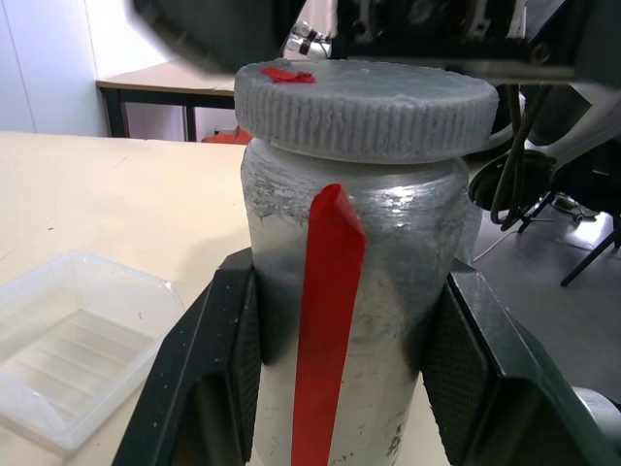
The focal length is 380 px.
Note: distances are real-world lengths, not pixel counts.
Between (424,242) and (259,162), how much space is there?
0.104 ft

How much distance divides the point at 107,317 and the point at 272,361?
0.759 feet

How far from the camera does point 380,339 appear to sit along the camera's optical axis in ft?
0.23

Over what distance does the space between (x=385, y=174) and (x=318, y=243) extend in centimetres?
1.5

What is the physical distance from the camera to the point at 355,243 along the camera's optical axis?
6.2 cm

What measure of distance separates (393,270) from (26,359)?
0.26 meters

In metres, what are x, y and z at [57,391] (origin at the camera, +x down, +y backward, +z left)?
(0.090, -0.215, 0.144)

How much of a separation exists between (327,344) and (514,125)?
24.3 centimetres

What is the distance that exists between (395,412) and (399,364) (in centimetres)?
1.7

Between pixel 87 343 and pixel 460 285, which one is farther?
pixel 87 343

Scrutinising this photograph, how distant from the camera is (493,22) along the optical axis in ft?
0.33

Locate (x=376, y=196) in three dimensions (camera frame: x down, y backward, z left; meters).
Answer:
(-0.006, -0.061, -0.011)

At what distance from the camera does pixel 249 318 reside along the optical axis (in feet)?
0.23

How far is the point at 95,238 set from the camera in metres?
0.35

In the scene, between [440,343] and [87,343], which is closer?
[440,343]

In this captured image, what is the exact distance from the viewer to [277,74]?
0.07 m

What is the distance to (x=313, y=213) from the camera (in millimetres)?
62

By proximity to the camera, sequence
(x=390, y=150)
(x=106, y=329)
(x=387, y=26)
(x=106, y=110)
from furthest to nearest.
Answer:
(x=106, y=110)
(x=106, y=329)
(x=387, y=26)
(x=390, y=150)

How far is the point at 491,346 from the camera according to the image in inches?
2.39

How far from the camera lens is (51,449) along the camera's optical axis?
18.3 centimetres

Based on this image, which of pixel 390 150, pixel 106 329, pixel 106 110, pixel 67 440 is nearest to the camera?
pixel 390 150

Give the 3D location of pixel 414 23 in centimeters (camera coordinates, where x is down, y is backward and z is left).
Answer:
(-5.9, -10.7, -3.0)

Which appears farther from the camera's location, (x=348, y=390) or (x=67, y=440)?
(x=67, y=440)
